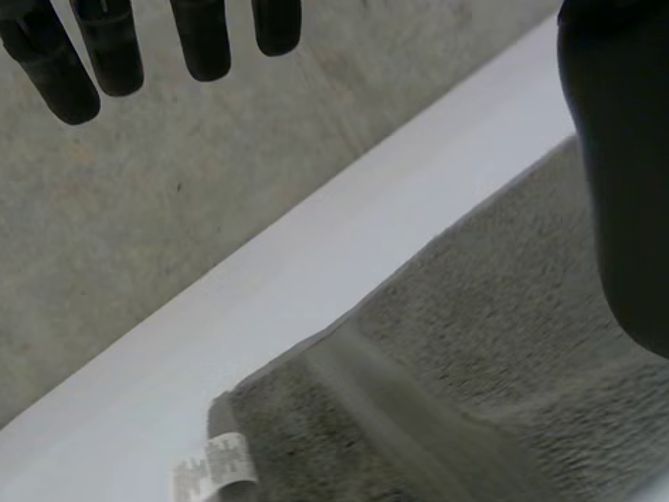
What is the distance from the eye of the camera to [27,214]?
1.846ft

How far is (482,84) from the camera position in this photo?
0.682 meters

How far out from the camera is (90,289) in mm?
600

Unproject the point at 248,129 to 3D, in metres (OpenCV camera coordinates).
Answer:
(-0.100, -0.140, 0.639)

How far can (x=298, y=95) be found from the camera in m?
0.654

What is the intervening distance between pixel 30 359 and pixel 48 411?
74 millimetres

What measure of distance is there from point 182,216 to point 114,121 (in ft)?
0.413

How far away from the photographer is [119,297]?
2.013 ft

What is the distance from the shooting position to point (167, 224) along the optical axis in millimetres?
621

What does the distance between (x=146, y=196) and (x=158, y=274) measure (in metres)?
0.090

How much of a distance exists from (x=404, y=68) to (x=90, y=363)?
0.512 m

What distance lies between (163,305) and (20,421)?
0.633 ft

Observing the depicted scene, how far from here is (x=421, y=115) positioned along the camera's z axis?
702mm

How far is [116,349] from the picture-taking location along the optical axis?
592mm

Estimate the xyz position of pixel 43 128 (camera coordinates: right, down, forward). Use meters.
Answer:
(-0.303, -0.128, 0.555)

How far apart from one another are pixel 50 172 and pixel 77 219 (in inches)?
2.20

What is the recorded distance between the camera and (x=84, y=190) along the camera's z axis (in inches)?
22.86

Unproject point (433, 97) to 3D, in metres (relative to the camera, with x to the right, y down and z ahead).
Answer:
(0.124, -0.196, 0.721)

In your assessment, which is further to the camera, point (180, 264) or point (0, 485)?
point (180, 264)

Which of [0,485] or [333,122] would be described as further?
[333,122]
